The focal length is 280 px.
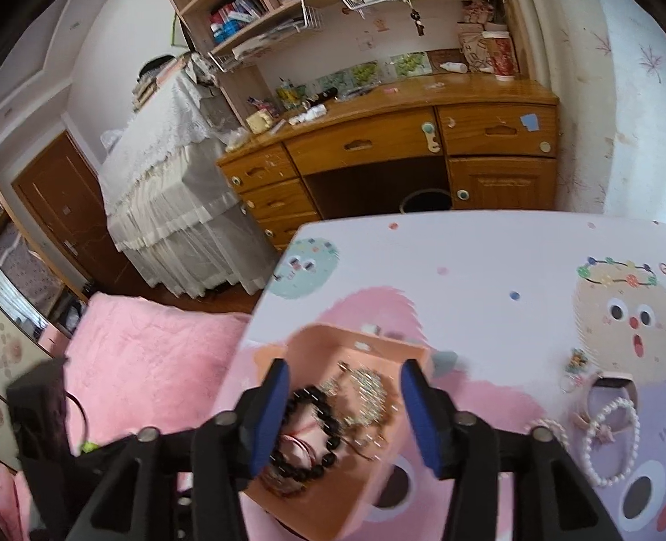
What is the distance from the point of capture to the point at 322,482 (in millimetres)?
192

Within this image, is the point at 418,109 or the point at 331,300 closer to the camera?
the point at 331,300

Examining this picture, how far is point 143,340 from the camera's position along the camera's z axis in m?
0.706

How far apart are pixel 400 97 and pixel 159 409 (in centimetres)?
103.8

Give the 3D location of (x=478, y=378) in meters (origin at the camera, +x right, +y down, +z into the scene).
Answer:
(0.129, 0.094, 0.206)

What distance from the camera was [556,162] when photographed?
537 mm

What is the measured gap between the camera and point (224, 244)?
1216 mm

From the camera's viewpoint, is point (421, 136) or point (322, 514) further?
point (421, 136)

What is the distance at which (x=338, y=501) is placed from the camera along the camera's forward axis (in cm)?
17.5

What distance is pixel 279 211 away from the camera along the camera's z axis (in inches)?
43.64

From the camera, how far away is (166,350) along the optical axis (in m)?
0.618

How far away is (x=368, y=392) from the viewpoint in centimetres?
22.5

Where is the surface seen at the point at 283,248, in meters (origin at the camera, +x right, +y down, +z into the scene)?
(-0.234, -0.104, 1.296)

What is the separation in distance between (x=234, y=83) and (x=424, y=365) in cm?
134.5

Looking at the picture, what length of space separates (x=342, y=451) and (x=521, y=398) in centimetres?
16.6

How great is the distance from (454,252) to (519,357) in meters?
0.152

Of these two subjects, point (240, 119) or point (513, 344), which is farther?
point (240, 119)
